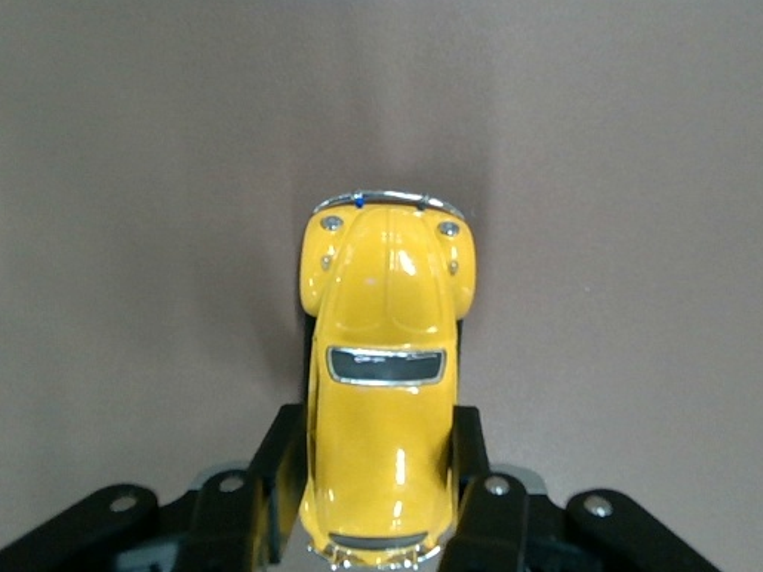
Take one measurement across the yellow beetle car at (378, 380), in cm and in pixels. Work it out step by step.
True size ≈ 3.8 cm
Endpoints: (308, 380), (457, 380)
Size in pixels = 457 - 308 = 149 px
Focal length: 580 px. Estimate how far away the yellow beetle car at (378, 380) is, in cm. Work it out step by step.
Distance from the camera = focal length * true size / size in pixels = 580 * 3.8 / 149 = 14.8 cm
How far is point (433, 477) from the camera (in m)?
0.144
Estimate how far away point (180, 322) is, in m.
0.163
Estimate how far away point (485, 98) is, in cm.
16.1
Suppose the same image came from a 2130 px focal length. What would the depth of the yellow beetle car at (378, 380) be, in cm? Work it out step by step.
Distance from the camera = focal length * true size / size in pixels = 2130 * 3.8 / 149 = 54.3 cm
